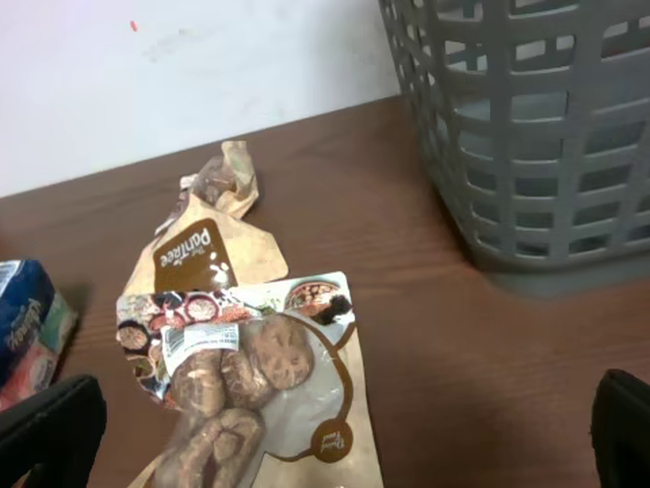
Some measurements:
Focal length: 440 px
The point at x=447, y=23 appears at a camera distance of 16.4 cm.
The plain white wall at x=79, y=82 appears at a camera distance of 57.2 cm.
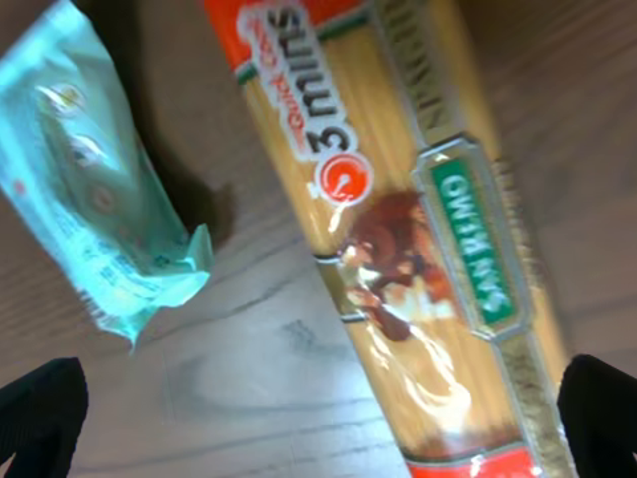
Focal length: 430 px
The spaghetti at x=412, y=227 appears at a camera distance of 15.9 cm.
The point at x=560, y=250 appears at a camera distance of 18.8 cm.
